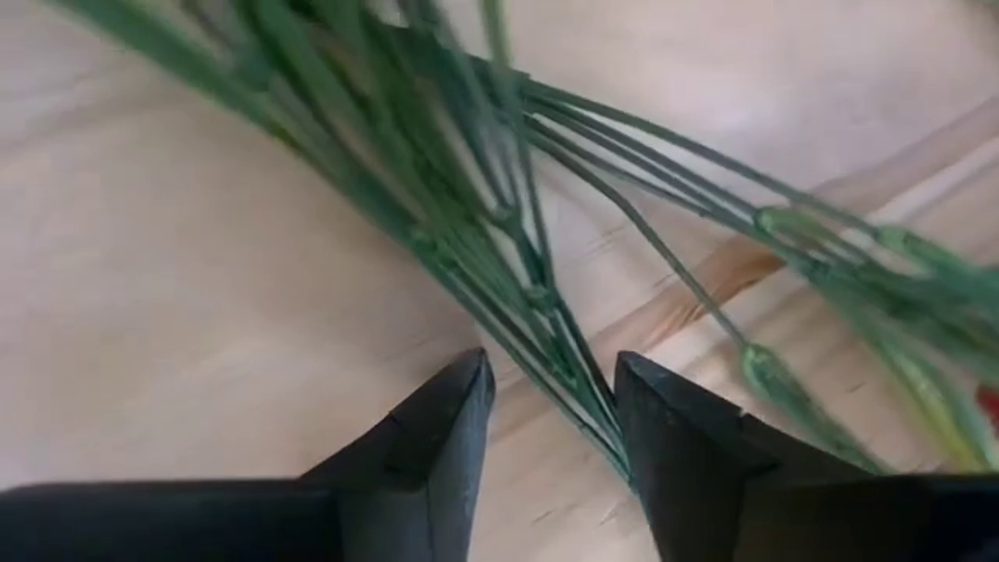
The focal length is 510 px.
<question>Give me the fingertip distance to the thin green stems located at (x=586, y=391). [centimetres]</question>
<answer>0.9</answer>
